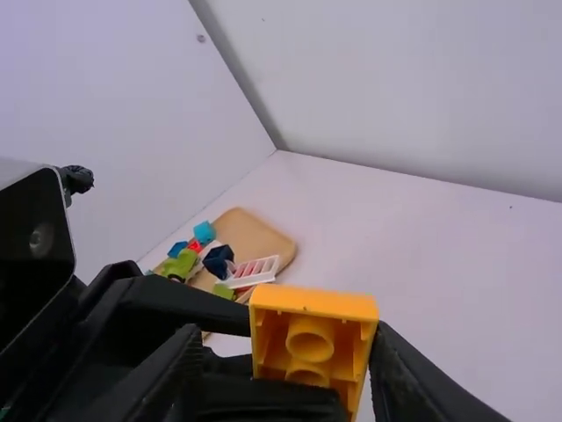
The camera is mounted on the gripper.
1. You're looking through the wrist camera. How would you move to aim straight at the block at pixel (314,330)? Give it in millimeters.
right by 8, up by 8
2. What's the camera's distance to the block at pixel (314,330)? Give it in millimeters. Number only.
88
